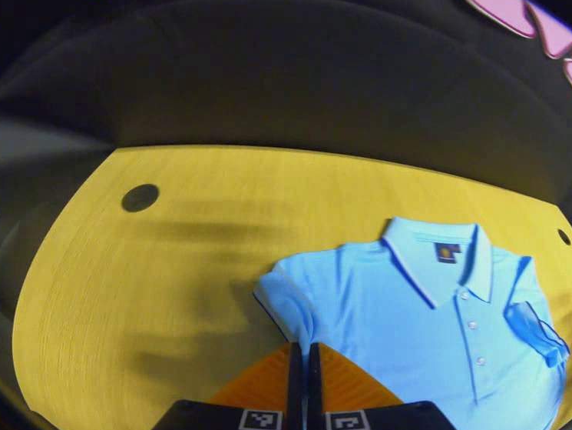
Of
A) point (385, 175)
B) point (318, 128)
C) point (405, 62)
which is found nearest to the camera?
point (405, 62)

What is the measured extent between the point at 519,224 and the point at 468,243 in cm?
22.3

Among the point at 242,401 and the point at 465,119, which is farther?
the point at 465,119

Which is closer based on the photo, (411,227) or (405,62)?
(405,62)

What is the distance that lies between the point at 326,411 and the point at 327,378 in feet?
0.092

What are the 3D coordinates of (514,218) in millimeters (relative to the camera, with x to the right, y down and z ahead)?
(444, -7, 332)

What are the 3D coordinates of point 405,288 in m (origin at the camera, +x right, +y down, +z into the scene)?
(0.116, 0.080, 0.214)

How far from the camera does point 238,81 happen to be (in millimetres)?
242

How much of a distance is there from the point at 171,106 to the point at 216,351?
31.9 cm

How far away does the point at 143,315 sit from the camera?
0.177 meters

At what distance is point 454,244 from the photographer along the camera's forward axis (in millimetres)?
263

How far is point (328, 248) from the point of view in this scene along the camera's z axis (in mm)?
252

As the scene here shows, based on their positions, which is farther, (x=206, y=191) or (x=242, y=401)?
(x=206, y=191)

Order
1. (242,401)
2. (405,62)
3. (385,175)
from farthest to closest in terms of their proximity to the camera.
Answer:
(385,175)
(405,62)
(242,401)

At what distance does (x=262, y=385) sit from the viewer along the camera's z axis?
82mm

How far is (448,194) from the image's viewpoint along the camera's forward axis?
349mm

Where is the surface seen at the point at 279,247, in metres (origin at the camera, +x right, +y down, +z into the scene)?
(-0.007, 0.036, 0.248)

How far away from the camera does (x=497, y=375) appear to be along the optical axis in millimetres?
123

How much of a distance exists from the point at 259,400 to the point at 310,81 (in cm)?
30.5

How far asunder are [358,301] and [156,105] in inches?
13.96

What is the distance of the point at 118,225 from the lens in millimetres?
256

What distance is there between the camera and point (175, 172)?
1.079 ft

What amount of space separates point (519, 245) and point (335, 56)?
0.431 metres
